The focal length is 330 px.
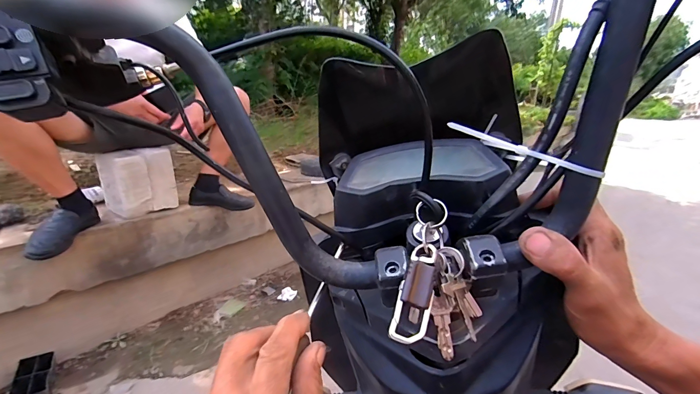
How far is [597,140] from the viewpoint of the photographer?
0.721 ft

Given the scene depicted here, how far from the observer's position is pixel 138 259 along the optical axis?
128.0 centimetres

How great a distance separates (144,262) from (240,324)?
476mm

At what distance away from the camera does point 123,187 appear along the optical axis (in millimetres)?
1165

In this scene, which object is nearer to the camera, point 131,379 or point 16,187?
point 131,379

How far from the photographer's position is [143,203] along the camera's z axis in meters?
1.223

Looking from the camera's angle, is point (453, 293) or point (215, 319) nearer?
point (453, 293)

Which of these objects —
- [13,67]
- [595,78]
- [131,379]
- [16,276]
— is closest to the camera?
[13,67]

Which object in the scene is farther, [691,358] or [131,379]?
[131,379]

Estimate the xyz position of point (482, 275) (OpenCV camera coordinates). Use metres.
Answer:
(0.093, 0.055, 0.233)

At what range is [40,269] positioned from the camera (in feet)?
3.451

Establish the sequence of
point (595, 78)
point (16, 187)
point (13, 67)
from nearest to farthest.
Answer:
point (13, 67)
point (595, 78)
point (16, 187)

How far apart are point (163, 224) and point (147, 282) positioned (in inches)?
13.73

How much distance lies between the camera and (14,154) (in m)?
0.893

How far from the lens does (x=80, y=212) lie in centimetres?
110.7

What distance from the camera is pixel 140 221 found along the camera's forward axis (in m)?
1.245

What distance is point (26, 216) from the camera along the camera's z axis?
115.3cm

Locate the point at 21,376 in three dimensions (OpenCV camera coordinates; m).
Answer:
(-0.996, 0.546, 1.003)

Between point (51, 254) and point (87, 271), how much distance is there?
19.3 centimetres

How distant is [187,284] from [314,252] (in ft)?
5.156

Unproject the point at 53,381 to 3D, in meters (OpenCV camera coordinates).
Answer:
(-0.968, 0.605, 1.081)

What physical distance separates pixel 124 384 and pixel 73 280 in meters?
0.392

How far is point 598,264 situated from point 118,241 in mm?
1413
